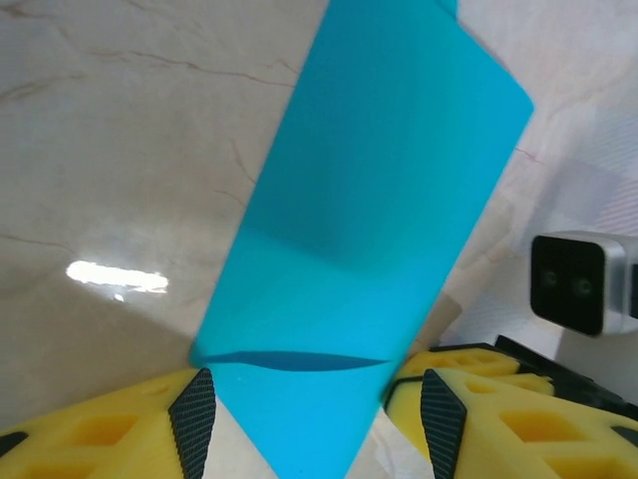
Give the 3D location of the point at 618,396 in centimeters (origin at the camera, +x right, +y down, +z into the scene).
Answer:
(12.1, 6.2, 15.4)

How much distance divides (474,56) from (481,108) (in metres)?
0.019

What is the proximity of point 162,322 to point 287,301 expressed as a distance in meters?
0.034

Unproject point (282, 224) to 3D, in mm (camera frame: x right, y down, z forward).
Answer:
(-7, -4, 91)

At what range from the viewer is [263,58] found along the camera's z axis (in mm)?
69

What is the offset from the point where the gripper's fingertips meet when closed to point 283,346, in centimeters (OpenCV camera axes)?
(-0.9, -0.5, 2.0)

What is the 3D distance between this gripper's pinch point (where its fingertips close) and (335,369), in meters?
0.047

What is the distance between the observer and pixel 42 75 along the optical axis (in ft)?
0.167

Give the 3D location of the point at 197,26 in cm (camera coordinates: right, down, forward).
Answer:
(-1.8, -3.3, 6.0)

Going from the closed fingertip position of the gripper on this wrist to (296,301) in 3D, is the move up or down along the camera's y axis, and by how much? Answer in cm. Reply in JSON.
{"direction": "up", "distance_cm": 1.9}

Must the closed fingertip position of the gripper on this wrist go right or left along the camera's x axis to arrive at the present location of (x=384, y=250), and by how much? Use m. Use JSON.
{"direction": "right", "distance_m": 0.022}

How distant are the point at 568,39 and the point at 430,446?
0.459 feet

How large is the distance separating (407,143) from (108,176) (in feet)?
0.244

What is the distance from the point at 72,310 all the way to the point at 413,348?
14.6 cm

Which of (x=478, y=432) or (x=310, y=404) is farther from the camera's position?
(x=310, y=404)

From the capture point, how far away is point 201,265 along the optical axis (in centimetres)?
8.2

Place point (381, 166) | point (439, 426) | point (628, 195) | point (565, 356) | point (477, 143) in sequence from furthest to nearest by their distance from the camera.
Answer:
point (628, 195), point (565, 356), point (477, 143), point (381, 166), point (439, 426)

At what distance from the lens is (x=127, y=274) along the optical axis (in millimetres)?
72

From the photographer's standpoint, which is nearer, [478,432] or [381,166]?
[478,432]

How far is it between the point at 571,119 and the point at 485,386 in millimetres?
146

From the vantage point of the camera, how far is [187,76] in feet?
0.205

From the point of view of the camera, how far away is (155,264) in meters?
0.075

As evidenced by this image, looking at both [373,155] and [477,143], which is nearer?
[373,155]

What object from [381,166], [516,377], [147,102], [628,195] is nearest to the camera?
[147,102]

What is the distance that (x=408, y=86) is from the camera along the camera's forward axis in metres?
0.095

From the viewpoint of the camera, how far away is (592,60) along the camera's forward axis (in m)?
0.155

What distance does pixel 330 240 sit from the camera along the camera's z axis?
0.105 meters
